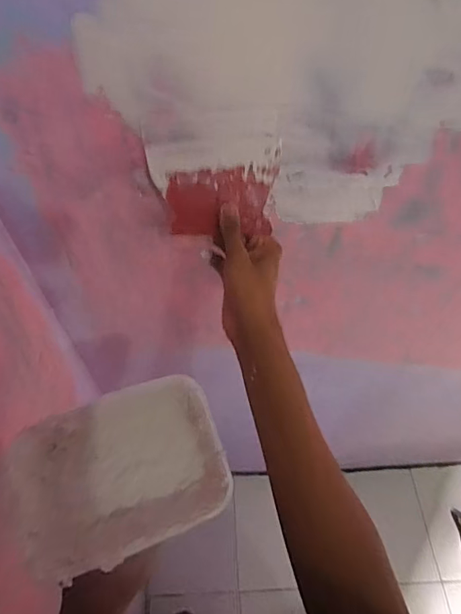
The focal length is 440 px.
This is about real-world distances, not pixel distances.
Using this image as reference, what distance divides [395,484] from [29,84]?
65.22 inches

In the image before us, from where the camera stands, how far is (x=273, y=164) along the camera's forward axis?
1.317 ft

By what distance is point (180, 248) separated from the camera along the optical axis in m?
0.526

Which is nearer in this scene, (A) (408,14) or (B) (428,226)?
(A) (408,14)

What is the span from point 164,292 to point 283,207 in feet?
0.730

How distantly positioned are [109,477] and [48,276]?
242 mm

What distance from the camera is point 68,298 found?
1.967 feet

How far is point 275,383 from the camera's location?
17.13 inches

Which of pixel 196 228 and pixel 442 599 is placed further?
pixel 442 599

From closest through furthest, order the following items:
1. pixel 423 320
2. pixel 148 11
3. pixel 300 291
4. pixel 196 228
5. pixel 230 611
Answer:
pixel 148 11 < pixel 196 228 < pixel 300 291 < pixel 423 320 < pixel 230 611

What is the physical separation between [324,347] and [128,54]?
1.879 ft

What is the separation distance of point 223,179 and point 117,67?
0.475 feet

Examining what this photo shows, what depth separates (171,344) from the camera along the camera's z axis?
75.9 centimetres

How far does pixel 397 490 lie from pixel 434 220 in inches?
53.08

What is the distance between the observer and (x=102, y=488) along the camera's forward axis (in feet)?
1.518

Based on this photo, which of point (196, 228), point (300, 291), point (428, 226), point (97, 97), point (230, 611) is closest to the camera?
point (97, 97)

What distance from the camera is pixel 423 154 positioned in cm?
40.8

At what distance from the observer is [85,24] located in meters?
0.276

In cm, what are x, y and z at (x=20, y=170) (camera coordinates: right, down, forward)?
(-20.4, -13.4, 40.2)

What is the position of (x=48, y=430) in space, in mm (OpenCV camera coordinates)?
(-167, 104, 435)

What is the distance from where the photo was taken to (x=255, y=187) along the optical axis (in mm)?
418

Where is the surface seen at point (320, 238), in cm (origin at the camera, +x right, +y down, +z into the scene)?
(10.6, -8.8, 52.2)

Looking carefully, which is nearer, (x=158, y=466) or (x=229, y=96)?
(x=229, y=96)
